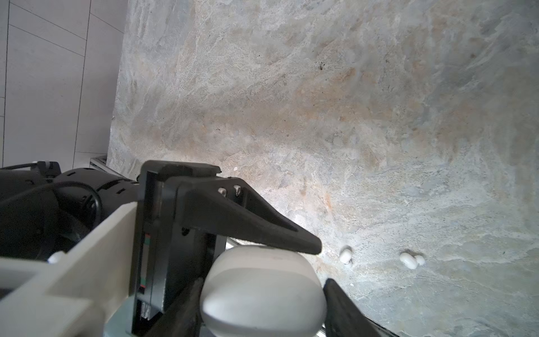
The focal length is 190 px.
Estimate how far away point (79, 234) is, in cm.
13.0
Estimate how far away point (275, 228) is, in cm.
10.3
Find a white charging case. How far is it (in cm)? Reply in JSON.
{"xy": [260, 303], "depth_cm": 8.2}
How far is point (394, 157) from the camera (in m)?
0.267
